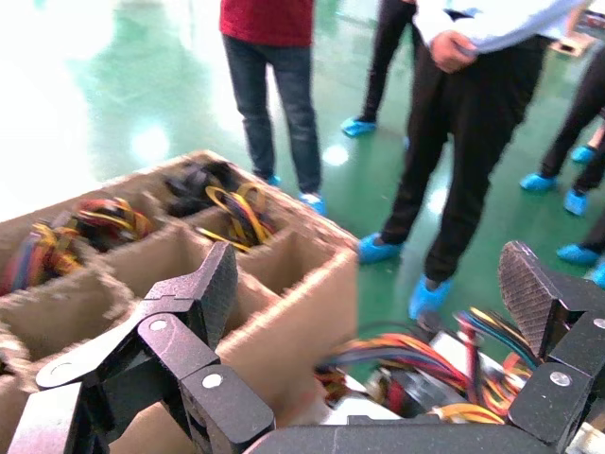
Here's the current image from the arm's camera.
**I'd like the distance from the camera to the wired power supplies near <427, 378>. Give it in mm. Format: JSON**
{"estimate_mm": 334}

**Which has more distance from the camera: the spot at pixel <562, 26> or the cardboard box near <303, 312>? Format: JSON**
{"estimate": "spot at pixel <562, 26>"}

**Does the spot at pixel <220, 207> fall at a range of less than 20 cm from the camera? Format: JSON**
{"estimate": false}

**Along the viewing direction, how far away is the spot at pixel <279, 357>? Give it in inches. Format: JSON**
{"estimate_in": 14.9}

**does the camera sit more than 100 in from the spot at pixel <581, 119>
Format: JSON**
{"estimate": false}

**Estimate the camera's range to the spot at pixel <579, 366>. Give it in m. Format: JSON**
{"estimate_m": 0.077}

